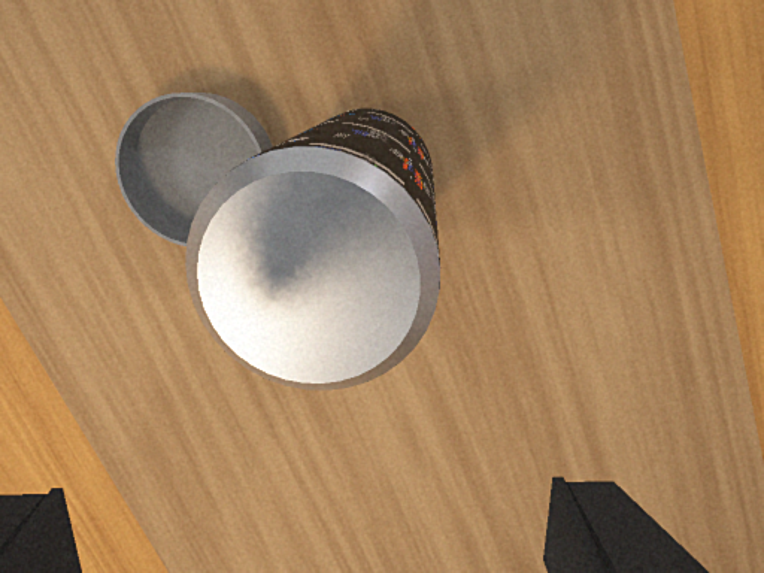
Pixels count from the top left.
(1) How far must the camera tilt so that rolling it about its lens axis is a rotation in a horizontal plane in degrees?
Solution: 20
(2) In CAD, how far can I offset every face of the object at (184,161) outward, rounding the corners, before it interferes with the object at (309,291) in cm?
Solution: 1.1
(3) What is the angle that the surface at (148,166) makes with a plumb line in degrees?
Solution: 90
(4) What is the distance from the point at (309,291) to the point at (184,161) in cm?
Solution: 15.0
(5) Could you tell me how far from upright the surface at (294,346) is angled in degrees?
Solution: 90
